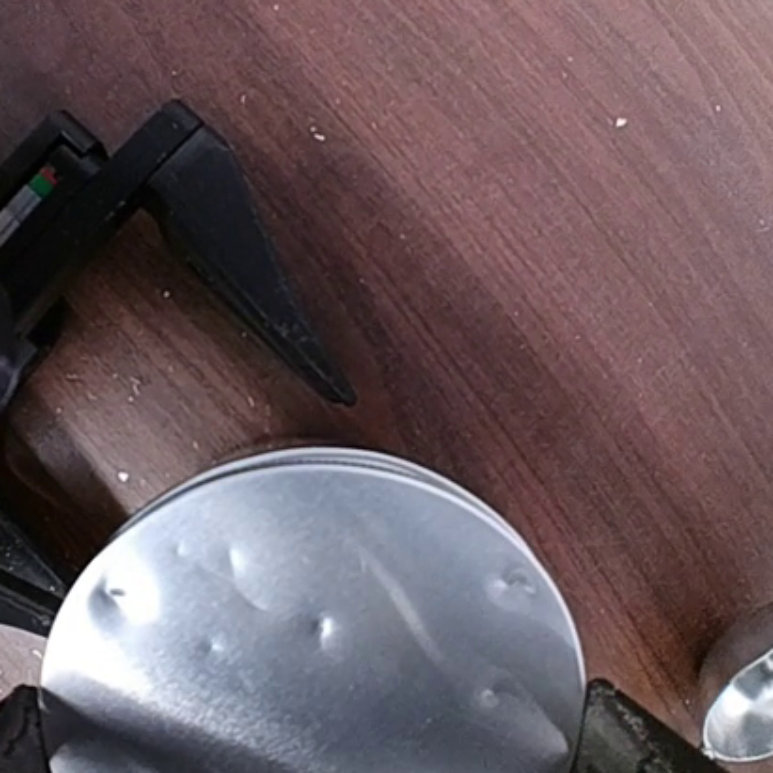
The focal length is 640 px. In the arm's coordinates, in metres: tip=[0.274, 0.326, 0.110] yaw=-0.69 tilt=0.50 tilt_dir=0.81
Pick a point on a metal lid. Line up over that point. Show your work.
Metal lid: pixel (316, 649)
Going straight down, the gripper lands at: (313, 728)
Gap right in the image ≈ 0.000 m
Gap up in the image ≈ 0.017 m
Image right, in the arm's axes = (cos(yaw), sin(yaw)) = (cos(-0.69), sin(-0.69)) = (0.771, -0.637)
Image up, in the arm's axes = (-sin(yaw), cos(yaw)) = (0.637, 0.771)
Move = gap right × image right + gap up × image up = 0.000 × (0.771, -0.637) + 0.017 × (0.637, 0.771) = (0.011, 0.013) m
Goal = tip + move = (0.274, 0.326) + (0.011, 0.013) = (0.285, 0.339) m
Distance to move = √(0.011² + 0.013²) = 0.017 m
Lined up before moving (within 0.02 m)? 0.017 < 0.02, so yes
